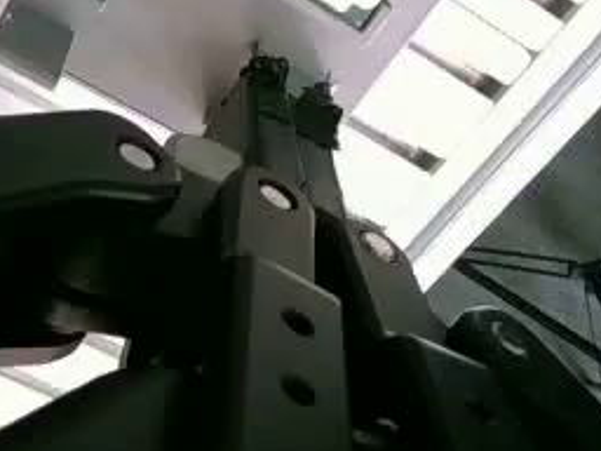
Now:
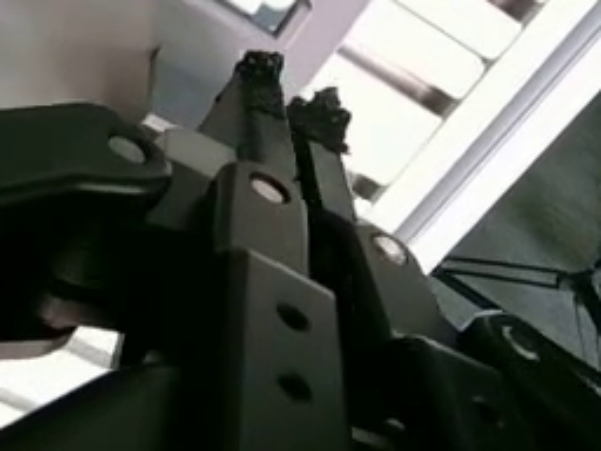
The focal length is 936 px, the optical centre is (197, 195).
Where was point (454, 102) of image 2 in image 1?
[503, 88]
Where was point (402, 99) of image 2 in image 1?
[460, 85]
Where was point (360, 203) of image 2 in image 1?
[421, 174]
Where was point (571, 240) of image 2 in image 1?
[582, 233]
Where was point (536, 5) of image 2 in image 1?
[574, 6]
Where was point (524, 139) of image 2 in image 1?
[563, 120]
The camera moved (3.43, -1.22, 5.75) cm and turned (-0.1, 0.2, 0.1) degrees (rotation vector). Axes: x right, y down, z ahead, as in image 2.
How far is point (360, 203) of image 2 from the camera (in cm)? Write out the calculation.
Match in image 1: (421, 174)
Lens distortion: small
With the camera's turn undone = (421, 174) rotated by (0.1, -0.2, -0.1) degrees = (418, 172)
Parallax in x = 418 - 360 = 58 px
Pixels from centre = 418 - 197 = 221 px
Depth = (focal length * move right - pixels from centre * move ahead) / parallax = (936 * 3.43 - 221 * 5.75) / 58 = (3210.48 - 1270.75) / 58 = 1939.73 / 58 = 33.4 cm
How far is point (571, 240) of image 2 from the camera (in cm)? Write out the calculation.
Match in image 1: (582, 233)
Lens distortion: small
With the camera's turn undone = (582, 233) rotated by (0.1, -0.2, -0.1) degrees = (578, 231)
Parallax in y = 231 - 240 = -9 px, too small to triangulate
Depth by eye ~ 136.9 cm
